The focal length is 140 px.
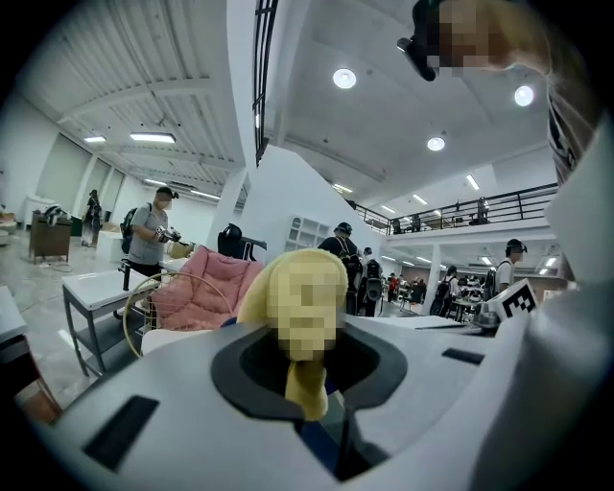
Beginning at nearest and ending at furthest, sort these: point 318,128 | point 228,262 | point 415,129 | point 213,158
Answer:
point 228,262 < point 213,158 < point 415,129 < point 318,128

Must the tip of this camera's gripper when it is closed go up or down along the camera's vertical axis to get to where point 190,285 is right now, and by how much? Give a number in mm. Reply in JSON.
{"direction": "down", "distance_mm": 278}

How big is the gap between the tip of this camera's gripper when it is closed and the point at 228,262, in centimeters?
129.9

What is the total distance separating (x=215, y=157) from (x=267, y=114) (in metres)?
3.641

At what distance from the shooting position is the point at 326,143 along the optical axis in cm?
569.7

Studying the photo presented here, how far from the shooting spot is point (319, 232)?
3.503m

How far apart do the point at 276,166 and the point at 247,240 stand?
7.932ft

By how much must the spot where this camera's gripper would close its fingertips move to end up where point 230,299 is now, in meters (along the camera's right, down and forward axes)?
(-0.619, 0.410, 0.954)

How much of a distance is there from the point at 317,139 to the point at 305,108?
158.7cm

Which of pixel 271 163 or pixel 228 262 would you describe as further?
pixel 271 163

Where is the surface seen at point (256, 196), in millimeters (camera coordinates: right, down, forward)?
(-1157, -1121, 3245)

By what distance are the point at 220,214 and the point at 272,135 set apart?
4340 millimetres

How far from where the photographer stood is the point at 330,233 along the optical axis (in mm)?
3602

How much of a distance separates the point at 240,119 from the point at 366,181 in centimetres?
785.0

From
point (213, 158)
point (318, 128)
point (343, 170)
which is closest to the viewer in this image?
point (213, 158)

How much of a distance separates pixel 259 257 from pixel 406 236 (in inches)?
237.76

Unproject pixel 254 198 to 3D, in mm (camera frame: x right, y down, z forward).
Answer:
(-1197, -1071, 3229)

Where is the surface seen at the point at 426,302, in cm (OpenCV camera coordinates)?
(396.5, 195.1, 373.0)

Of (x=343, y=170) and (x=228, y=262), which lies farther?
(x=343, y=170)

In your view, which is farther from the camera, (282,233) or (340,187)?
(340,187)

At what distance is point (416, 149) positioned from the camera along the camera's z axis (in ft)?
13.842

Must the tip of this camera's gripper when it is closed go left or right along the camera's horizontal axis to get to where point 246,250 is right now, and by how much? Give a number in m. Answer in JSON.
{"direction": "left", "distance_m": 0.843}

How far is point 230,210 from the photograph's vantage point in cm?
230.1

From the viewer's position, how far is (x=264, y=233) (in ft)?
10.525

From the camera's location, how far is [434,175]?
4859mm

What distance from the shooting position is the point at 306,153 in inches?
262.81

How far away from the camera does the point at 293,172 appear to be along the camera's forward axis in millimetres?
3527
